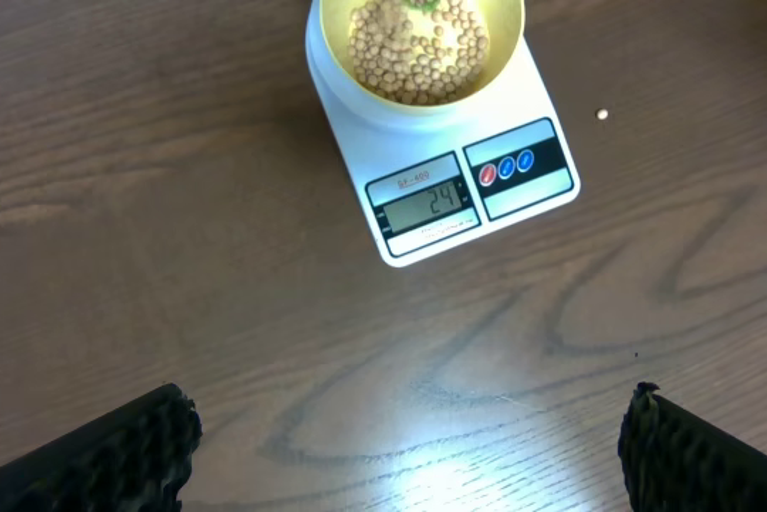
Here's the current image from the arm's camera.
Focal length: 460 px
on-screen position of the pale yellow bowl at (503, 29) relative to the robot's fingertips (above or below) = above
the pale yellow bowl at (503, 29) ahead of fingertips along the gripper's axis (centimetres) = 25.1
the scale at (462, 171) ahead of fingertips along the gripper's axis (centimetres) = 24.4
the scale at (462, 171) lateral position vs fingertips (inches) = right: 1.3
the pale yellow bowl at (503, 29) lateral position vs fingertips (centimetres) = right: 5.6
